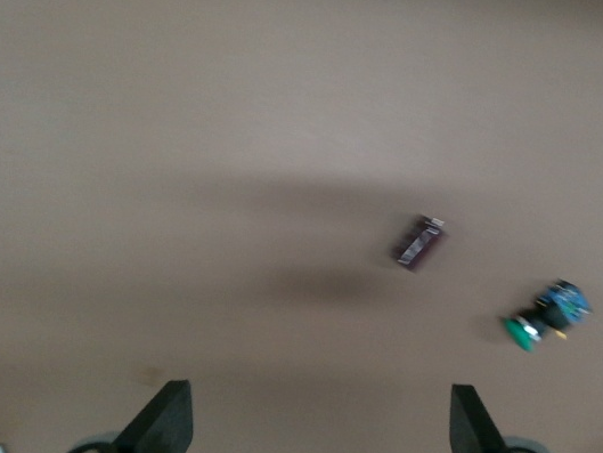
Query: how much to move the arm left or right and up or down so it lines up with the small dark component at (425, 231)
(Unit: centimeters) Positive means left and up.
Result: (-8.2, 3.0)
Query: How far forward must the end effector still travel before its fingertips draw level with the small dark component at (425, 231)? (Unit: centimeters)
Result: 26.5
